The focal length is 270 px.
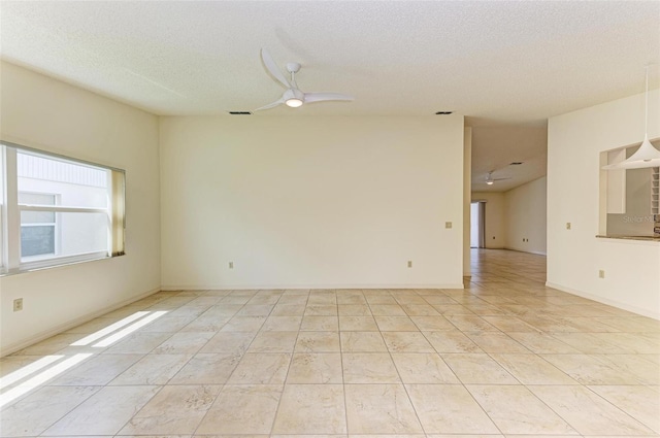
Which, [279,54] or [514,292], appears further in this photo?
[514,292]

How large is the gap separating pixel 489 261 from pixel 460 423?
7.54m

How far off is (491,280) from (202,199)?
5602 millimetres

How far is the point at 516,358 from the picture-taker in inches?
94.2

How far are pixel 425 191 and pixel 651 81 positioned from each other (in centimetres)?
284

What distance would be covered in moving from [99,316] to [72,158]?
197 cm

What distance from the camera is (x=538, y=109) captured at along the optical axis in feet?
13.8

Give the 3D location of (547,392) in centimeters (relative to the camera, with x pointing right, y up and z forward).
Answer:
(153, -122, 193)

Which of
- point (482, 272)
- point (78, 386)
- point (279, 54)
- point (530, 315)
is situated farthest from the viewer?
point (482, 272)

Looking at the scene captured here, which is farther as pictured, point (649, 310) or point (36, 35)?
point (649, 310)

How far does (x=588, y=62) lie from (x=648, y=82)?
1.18 m

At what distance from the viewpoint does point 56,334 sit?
2.96 meters

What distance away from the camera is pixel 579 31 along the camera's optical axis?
235 centimetres

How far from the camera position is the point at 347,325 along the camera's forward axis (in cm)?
315

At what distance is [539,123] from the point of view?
480 cm

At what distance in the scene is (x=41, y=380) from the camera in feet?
6.95

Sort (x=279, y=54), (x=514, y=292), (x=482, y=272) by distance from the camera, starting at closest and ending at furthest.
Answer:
(x=279, y=54) → (x=514, y=292) → (x=482, y=272)

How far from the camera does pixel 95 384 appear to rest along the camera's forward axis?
206 centimetres

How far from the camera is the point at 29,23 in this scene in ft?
7.26

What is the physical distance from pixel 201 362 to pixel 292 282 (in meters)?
2.38

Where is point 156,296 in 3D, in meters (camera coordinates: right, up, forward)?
(-2.76, -1.23, 4.36)

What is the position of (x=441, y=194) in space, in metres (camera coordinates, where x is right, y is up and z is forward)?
(1.90, 0.42, 4.68)

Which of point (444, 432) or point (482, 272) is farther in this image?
point (482, 272)
